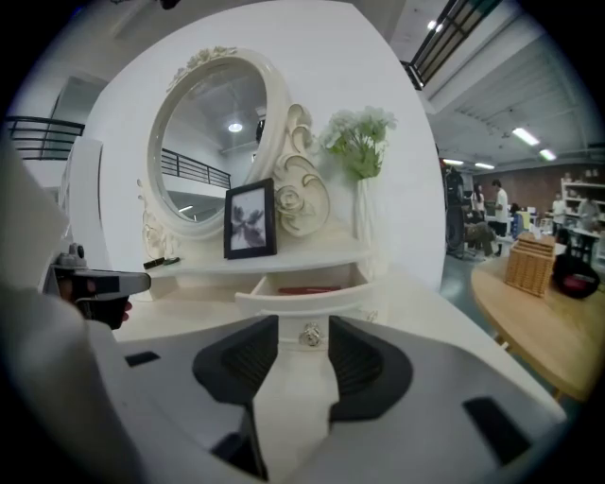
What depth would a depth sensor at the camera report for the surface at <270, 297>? around 13.6 centimeters
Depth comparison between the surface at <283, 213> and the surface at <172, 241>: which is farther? the surface at <172, 241>
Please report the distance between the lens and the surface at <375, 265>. around 27.7 centimeters
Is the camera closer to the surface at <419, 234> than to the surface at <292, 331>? no
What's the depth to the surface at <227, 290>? around 32.7 centimeters
